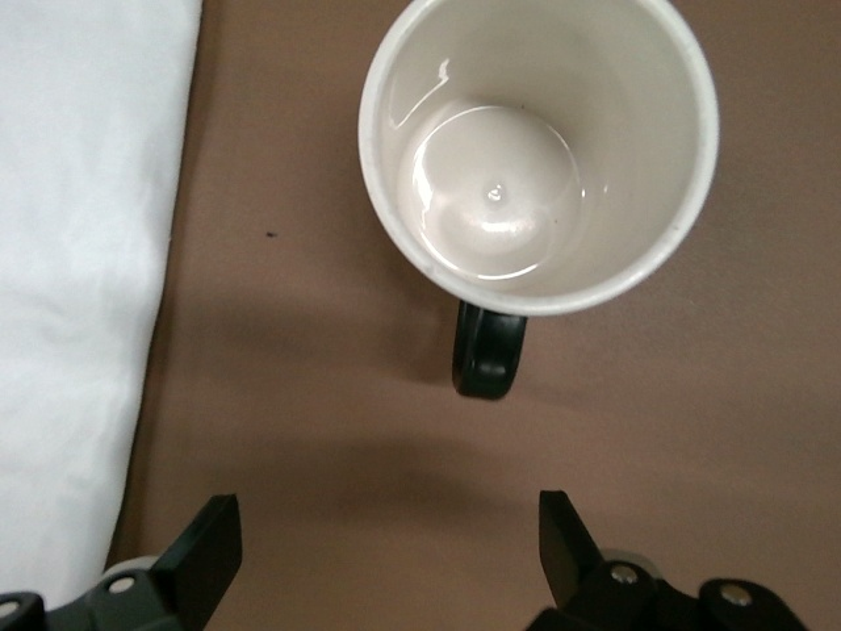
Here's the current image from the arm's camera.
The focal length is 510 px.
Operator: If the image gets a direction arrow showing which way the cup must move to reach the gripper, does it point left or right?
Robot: left
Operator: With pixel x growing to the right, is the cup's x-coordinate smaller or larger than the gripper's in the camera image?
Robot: larger
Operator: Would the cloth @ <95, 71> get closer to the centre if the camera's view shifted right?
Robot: no
